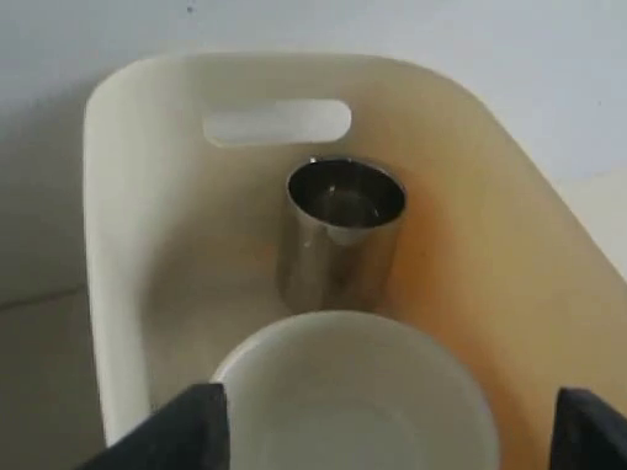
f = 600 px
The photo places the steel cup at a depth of 31.4 cm.
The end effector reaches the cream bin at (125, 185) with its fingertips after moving 11.8 cm left, 1.3 cm up and 16.1 cm forward.
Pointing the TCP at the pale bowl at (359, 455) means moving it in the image down.
